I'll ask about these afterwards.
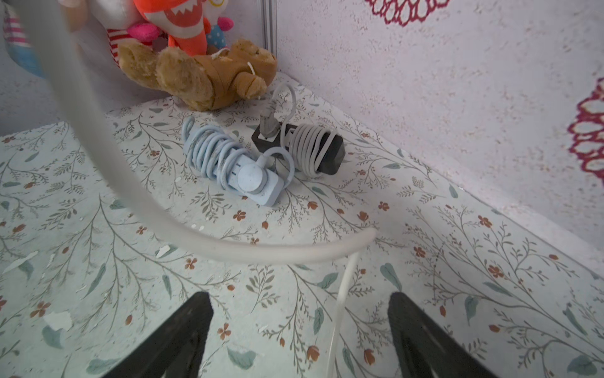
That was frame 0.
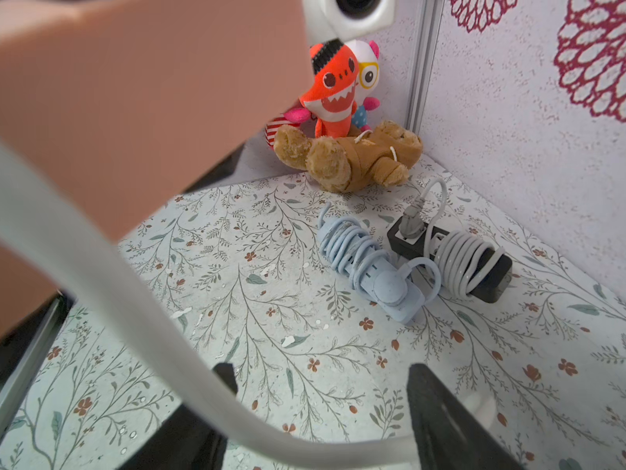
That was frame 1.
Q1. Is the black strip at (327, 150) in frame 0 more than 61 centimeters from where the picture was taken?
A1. no

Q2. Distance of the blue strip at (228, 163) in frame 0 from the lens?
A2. 28.7 centimeters

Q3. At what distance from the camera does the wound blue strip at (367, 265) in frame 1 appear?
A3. 33.9 centimeters

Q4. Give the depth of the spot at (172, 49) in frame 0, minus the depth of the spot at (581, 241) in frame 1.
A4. -6.8 centimeters

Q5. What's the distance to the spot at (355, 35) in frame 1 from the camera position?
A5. 12.7 centimeters

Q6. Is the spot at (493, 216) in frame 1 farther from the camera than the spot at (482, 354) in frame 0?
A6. yes

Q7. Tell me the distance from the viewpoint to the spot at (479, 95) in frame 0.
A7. 32.9 centimeters

